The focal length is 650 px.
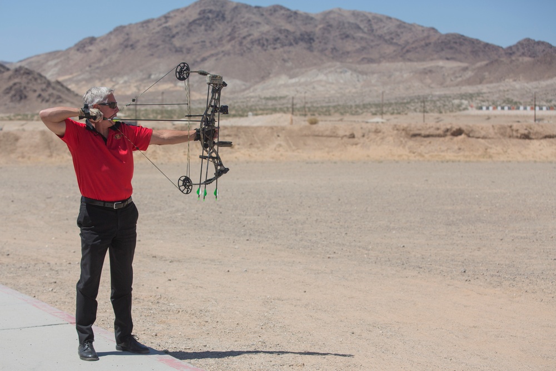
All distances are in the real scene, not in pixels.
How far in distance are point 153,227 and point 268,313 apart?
6.21 m

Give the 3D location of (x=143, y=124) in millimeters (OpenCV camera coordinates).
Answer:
(-7525, -3382, 36312)

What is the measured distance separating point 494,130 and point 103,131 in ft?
94.7

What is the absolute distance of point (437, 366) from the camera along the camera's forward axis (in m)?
5.52

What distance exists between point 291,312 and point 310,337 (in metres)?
0.86

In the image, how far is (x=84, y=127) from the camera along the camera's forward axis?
507 centimetres

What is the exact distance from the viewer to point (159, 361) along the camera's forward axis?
5020 mm

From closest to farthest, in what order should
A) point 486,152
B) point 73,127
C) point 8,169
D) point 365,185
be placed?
1. point 73,127
2. point 365,185
3. point 8,169
4. point 486,152

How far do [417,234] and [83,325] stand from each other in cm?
791

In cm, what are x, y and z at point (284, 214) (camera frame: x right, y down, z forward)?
(14, 62, 1391)

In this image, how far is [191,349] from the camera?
5.67 metres

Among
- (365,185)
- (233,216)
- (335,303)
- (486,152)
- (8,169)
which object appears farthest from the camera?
(486,152)

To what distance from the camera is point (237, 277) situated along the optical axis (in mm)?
8695

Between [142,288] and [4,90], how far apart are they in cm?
7773

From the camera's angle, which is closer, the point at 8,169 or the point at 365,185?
the point at 365,185

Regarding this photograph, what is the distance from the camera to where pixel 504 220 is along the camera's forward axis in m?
13.2

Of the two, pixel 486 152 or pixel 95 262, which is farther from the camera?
pixel 486 152

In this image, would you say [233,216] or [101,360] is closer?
[101,360]

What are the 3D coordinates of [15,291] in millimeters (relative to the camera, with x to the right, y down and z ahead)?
(-2858, 1158, 7094)

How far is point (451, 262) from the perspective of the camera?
9.73m

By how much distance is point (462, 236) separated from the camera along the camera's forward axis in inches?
458

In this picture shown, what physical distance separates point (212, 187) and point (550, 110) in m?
45.0

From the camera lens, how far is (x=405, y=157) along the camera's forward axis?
28.8 metres
